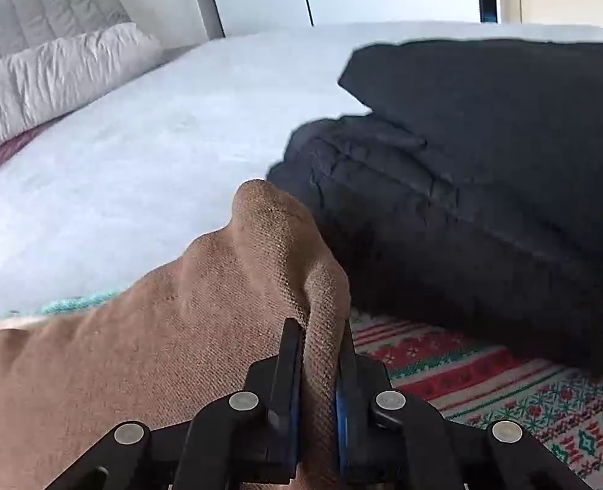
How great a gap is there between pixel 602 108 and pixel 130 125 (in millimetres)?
770

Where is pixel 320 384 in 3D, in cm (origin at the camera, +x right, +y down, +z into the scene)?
(0.4, 3.5, 9.0)

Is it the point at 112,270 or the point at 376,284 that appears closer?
the point at 376,284

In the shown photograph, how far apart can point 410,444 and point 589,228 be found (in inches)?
6.49

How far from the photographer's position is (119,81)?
1075 millimetres

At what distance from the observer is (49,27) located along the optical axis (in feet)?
3.891

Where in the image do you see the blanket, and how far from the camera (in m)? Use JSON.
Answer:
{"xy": [592, 418], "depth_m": 0.138}

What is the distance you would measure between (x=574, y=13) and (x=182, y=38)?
2270mm

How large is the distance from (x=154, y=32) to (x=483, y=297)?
2.186 m

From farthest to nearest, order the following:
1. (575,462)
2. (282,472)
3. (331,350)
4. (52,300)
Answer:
1. (52,300)
2. (575,462)
3. (331,350)
4. (282,472)

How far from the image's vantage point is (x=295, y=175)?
231 mm

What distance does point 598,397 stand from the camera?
14.5cm

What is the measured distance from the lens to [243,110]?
1.879 feet

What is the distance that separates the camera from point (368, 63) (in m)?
0.302

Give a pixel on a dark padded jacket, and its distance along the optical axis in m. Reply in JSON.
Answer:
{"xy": [532, 181], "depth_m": 0.181}

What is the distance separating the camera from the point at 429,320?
0.203m

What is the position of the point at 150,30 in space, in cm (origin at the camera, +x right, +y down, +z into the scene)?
(-85.8, -117.8, 171.9)

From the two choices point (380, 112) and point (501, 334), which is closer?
point (501, 334)

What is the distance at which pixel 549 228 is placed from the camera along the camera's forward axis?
171 mm

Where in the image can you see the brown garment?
[74,381]
